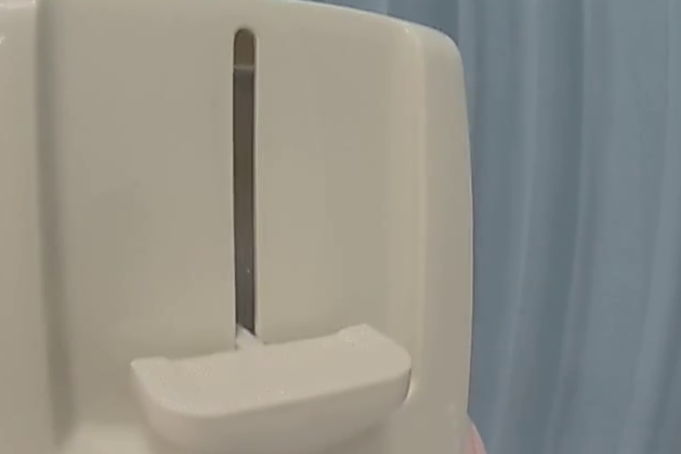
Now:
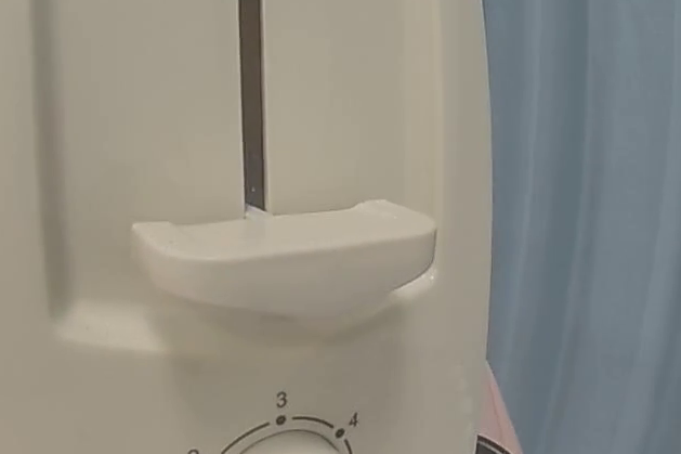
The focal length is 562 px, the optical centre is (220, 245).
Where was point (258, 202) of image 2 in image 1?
[248, 327]
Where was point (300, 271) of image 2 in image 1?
[284, 418]
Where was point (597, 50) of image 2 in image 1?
[593, 98]
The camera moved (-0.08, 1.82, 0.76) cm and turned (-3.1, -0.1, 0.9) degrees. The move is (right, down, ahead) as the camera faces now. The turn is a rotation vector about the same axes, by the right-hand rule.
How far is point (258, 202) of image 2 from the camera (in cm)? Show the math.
In image 1: (248, 327)
Lens distortion: small
Corrected for the turn = (248, 327) rotated by (3.1, 0.1, -0.9) degrees = (250, 296)
Shift in y = 296 - 202 = 94 px
Pixels from centre = 296 - 245 = 51 px
Depth = (focal length · move down - pixels from centre · move ahead) / shift = (562 · 1.82 - 51 · 0.76) / 94 = (1022.84 - 38.76) / 94 = 984.08 / 94 = 10.5 cm
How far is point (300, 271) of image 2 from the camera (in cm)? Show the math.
In image 1: (284, 418)
Lens distortion: small
Corrected for the turn = (284, 418) rotated by (3.1, 0.1, -0.9) degrees = (286, 384)
Shift in y = 384 - 271 = 113 px
Pixels from centre = 384 - 245 = 139 px
Depth = (focal length · move down - pixels from centre · move ahead) / shift = (562 · 1.82 - 139 · 0.76) / 113 = (1022.84 - 105.64) / 113 = 917.2 / 113 = 8.1 cm
